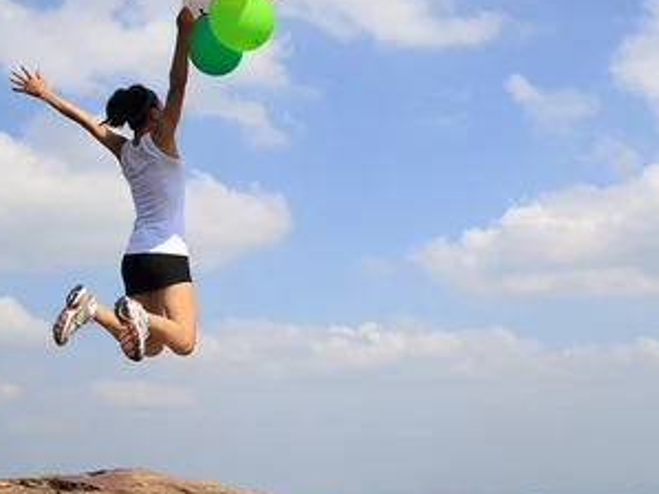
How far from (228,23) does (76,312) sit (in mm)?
3256

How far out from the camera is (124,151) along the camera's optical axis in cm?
967

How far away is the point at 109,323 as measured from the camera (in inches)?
352

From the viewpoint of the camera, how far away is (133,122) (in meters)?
9.51

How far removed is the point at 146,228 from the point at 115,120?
120cm

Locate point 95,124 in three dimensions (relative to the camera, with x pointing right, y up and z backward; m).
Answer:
(-2.53, 1.34, -10.13)

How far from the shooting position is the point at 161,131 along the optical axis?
9265 mm

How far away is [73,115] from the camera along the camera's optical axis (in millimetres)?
10291

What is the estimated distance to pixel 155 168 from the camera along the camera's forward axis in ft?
30.9

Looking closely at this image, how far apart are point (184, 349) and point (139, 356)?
2.08 ft

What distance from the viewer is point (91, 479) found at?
883 centimetres

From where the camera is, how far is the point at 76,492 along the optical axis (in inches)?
325

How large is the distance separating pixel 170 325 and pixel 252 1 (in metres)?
3.44

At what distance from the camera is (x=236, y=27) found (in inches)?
367

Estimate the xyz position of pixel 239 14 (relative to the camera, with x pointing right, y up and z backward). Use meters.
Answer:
(-0.91, 2.38, -9.32)

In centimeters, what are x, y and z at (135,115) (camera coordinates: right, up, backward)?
(-198, 135, -949)
